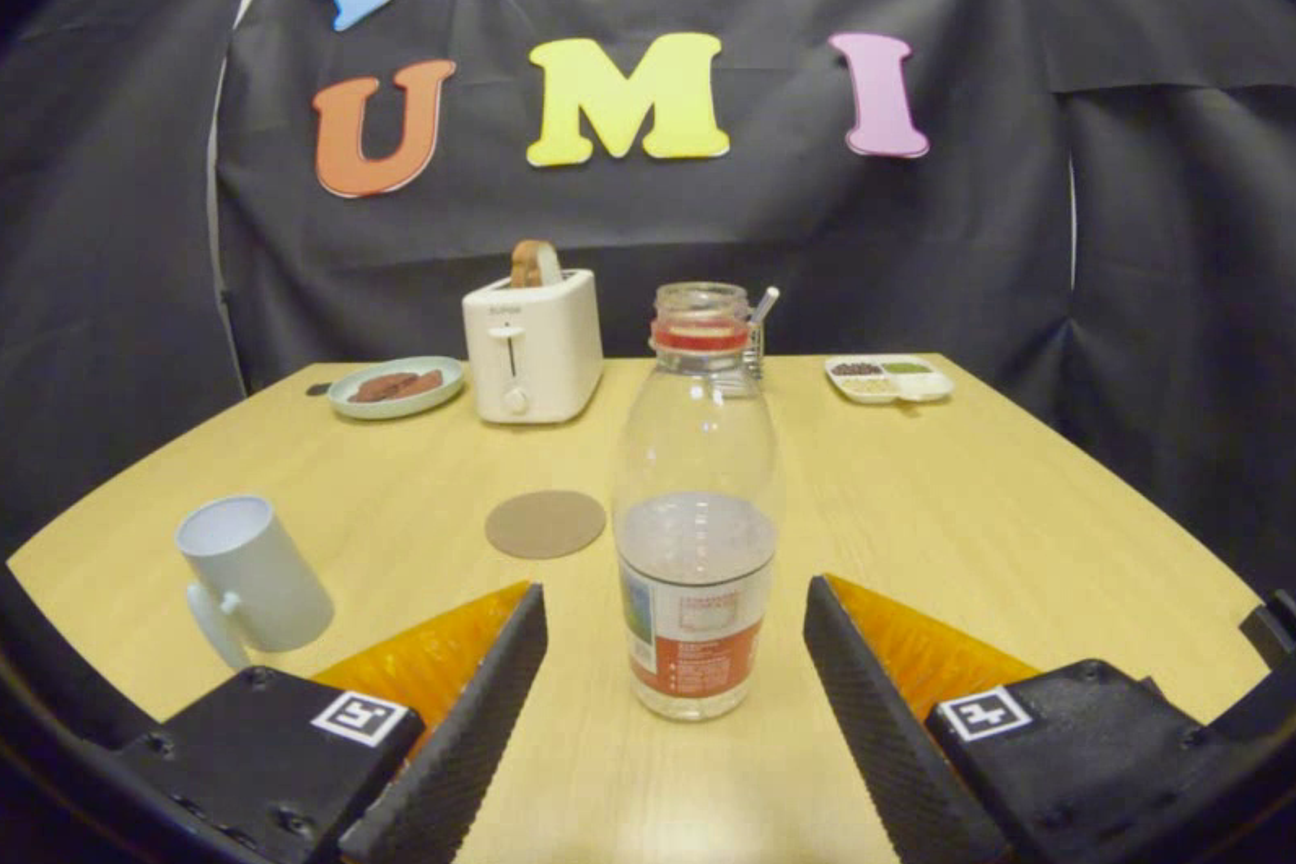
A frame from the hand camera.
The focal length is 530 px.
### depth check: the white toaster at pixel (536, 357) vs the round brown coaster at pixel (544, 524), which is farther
the white toaster

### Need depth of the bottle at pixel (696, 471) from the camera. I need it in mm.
176 millimetres

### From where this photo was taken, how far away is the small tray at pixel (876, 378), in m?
0.663 metres

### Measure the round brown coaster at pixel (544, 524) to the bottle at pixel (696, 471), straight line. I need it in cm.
28.3 centimetres

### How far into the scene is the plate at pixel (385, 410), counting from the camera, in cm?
63.7 centimetres

